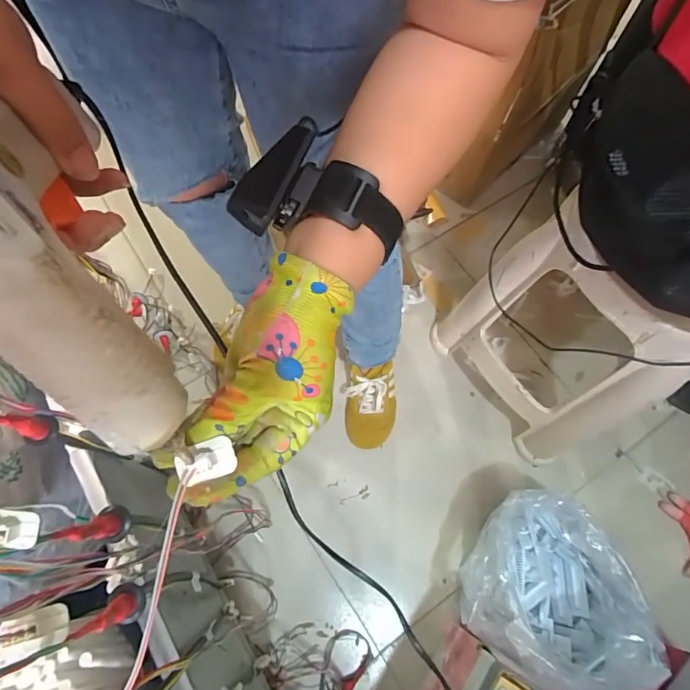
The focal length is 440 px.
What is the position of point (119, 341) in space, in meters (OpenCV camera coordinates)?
(-0.091, -0.001, 0.177)

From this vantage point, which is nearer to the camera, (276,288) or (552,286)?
(276,288)

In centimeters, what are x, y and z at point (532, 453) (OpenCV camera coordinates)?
(36.5, 21.4, 86.8)

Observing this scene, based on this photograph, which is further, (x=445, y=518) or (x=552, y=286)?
(x=552, y=286)

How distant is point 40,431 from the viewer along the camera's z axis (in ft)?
1.30

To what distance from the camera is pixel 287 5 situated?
0.36m

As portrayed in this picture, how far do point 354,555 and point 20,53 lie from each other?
2.627 ft

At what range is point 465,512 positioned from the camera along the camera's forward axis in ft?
2.78

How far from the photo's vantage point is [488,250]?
3.354 feet

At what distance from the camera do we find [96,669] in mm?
413

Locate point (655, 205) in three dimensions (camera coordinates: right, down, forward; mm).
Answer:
(274, -123, 403)

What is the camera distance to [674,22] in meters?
0.43

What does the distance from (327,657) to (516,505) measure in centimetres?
41.2

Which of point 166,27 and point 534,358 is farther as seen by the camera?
point 534,358

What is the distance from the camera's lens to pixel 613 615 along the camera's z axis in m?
0.66

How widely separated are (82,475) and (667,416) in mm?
1110

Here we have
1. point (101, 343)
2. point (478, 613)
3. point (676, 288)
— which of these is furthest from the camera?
point (478, 613)

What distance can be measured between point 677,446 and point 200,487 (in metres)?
1.09

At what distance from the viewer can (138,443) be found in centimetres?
18.6

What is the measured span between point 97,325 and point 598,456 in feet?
3.26

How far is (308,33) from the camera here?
38.3 centimetres

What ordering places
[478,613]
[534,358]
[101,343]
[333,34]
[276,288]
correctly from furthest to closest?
[534,358] > [478,613] > [333,34] > [276,288] > [101,343]

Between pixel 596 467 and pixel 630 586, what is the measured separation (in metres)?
0.26
